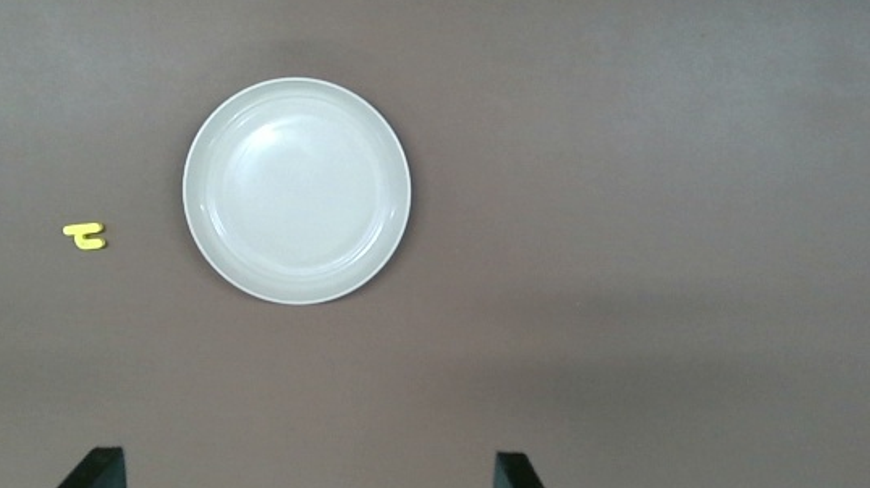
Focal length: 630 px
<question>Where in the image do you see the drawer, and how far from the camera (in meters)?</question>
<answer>not in this picture</answer>
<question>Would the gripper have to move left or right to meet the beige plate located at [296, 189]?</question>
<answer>left</answer>
